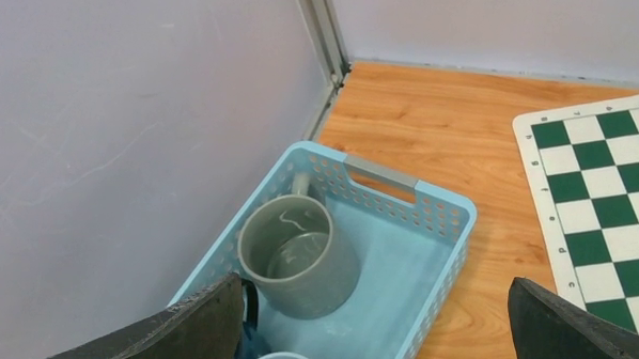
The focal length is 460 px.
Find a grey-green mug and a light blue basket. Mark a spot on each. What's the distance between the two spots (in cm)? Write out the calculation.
Grey-green mug: pixel (297, 255), depth ≈ 47.4 cm
Light blue basket: pixel (407, 236), depth ≈ 49.2 cm
Difference in the image plane ≈ 11.5 cm
Depth difference = 49.2 - 47.4 = 1.8 cm
Total distance = √(difference in the image plane² + depth difference²) = √(11.5² + 1.8²) = 11.6 cm
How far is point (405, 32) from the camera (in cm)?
60.9
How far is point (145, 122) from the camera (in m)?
0.40
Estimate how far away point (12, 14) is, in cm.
28.8
